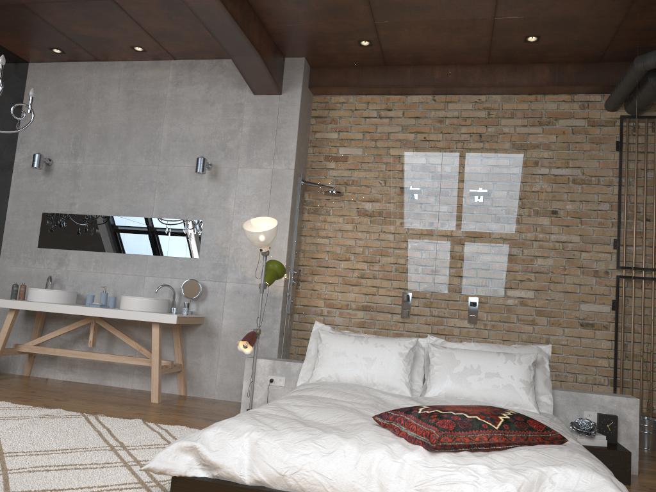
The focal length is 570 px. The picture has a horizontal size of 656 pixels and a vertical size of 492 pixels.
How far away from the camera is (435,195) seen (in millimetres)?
4508

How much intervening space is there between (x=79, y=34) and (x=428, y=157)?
11.8ft

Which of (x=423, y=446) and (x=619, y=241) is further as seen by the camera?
(x=619, y=241)

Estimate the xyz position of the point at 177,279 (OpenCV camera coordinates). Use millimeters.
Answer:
(-1475, 330, 5580)

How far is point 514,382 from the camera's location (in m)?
3.63

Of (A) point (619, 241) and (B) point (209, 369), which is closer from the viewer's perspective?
(A) point (619, 241)

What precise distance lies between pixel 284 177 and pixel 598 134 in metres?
2.49

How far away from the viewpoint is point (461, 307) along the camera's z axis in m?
4.35

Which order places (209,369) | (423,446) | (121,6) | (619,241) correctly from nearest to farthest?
(423,446), (619,241), (121,6), (209,369)

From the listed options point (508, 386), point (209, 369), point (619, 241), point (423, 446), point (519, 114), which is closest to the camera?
point (423, 446)

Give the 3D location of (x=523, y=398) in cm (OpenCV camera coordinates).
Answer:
(123, 96, 358)

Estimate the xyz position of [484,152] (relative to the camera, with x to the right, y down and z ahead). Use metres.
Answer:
(1.23, -0.73, 4.47)

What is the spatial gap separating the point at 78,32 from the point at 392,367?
4.37 m

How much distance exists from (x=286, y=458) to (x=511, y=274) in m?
2.65

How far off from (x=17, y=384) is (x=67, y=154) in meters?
2.40

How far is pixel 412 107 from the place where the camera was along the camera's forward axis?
464cm

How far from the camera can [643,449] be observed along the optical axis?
4.65m

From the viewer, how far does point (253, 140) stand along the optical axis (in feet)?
18.4

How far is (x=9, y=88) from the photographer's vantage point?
6.06 m

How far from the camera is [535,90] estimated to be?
445 cm

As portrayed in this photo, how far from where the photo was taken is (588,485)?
81.5 inches

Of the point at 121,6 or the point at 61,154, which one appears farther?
the point at 61,154

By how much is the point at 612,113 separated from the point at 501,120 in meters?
0.81
